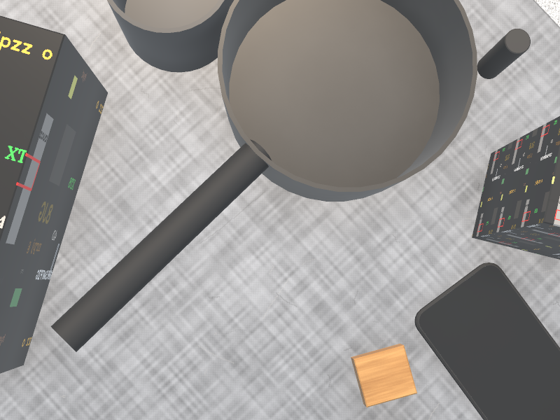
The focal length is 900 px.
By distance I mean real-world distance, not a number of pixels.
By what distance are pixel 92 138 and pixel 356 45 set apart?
0.689 ft

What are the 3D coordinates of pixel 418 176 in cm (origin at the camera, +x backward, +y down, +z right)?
(-67.7, -2.5, 10.5)

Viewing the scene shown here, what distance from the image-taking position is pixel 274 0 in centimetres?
66.6

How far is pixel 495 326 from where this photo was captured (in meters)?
0.661

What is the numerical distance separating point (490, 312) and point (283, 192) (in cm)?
17.6

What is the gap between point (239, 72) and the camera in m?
0.675

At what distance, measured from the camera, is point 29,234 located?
1.857 feet

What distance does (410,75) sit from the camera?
26.74 inches

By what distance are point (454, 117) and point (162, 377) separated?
28.0 centimetres

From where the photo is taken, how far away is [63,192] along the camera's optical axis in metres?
0.623

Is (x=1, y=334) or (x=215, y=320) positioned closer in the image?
(x=1, y=334)

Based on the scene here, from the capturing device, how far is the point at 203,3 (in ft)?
2.225

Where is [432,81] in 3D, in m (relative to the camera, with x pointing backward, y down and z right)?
(-0.679, -0.097, 0.116)

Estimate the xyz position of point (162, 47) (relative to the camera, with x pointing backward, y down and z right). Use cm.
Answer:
(-60.7, -11.0, -8.0)

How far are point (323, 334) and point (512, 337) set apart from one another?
0.455ft

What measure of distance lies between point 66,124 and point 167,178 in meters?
0.110

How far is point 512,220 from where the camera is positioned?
0.576 m

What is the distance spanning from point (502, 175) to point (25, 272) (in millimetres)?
330

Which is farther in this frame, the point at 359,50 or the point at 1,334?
the point at 359,50

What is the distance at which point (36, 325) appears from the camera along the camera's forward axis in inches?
25.91
